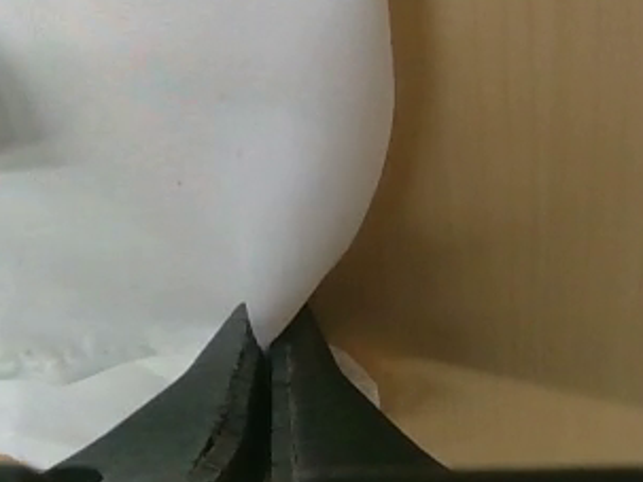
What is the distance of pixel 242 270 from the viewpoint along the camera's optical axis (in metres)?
0.139

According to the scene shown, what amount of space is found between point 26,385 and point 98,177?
6.7 centimetres

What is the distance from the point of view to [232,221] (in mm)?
135

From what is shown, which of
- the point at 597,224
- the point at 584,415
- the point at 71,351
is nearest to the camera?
the point at 597,224

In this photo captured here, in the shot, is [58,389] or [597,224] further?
[58,389]

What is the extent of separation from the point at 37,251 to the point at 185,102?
0.176 ft

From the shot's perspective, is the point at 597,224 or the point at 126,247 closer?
the point at 597,224

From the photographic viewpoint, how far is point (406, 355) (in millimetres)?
140

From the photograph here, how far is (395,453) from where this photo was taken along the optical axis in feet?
0.269

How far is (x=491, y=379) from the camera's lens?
137mm

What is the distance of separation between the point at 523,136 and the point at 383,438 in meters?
0.043

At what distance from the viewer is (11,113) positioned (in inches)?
5.54

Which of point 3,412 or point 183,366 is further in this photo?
point 3,412

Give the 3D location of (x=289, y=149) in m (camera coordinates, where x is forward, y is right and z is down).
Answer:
(0.122, -0.005, -0.013)

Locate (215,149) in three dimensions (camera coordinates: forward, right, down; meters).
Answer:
(0.128, -0.016, -0.014)

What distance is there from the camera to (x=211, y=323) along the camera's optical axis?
0.494ft

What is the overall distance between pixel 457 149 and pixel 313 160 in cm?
2.2

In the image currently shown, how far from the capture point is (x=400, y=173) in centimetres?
11.7

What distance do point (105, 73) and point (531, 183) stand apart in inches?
2.61

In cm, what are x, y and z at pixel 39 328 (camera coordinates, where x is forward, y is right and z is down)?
(17.0, -5.7, 1.8)

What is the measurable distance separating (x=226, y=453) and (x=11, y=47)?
0.080 m

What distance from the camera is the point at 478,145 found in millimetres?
110

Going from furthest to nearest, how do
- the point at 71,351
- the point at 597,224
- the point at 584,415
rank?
the point at 71,351, the point at 584,415, the point at 597,224
